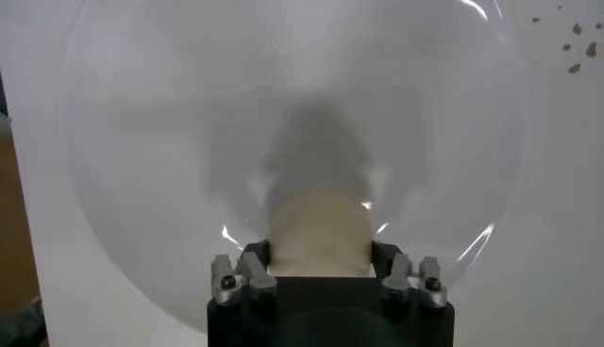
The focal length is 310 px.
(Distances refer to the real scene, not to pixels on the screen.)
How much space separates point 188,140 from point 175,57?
5.9 centimetres

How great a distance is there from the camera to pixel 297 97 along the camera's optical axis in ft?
0.761

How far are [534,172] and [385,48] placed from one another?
15.9cm

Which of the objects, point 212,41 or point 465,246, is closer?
point 212,41

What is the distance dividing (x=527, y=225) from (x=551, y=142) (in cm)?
7.0

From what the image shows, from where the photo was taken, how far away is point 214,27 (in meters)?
0.221

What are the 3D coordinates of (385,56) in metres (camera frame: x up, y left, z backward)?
(0.089, -0.060, -0.230)

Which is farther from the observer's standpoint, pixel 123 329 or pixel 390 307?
pixel 123 329

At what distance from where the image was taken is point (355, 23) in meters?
0.226

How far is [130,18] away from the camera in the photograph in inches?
8.17

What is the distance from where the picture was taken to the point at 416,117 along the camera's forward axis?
9.31 inches

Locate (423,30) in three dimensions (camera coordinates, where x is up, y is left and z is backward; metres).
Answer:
(0.106, -0.086, -0.225)

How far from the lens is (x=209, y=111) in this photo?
0.230 metres

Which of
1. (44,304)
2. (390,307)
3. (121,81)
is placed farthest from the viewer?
(44,304)

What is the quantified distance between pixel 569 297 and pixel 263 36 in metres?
0.333

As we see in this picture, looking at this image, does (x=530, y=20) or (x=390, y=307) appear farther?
(x=530, y=20)

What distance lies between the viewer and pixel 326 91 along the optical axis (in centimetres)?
23.2

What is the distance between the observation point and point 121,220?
23.1 centimetres

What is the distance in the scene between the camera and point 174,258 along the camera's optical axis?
240mm

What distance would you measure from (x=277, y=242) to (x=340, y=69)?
0.137 metres

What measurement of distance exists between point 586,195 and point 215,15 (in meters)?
0.328

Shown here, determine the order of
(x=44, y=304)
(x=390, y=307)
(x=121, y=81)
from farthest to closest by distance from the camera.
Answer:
(x=44, y=304)
(x=121, y=81)
(x=390, y=307)

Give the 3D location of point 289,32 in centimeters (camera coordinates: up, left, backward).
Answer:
(10.4, 1.2, -22.5)
